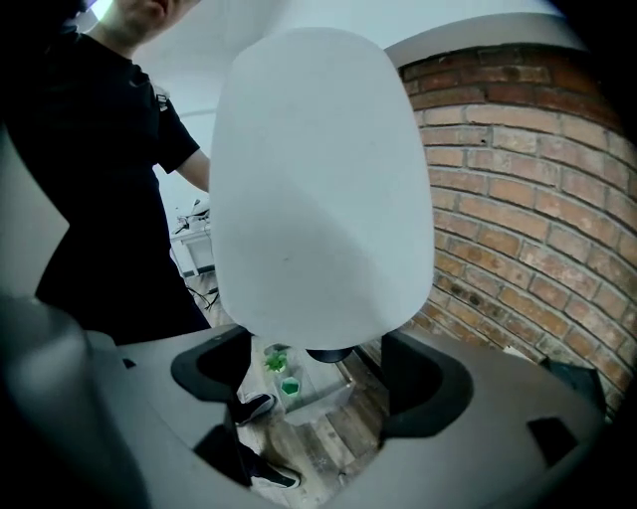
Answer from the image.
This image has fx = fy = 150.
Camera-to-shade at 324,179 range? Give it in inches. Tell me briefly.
1.9 in from the camera.
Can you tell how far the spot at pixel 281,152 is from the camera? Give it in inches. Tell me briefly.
Close to 1.9 in.
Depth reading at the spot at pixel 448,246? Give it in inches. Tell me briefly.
Its depth is about 13.9 in.
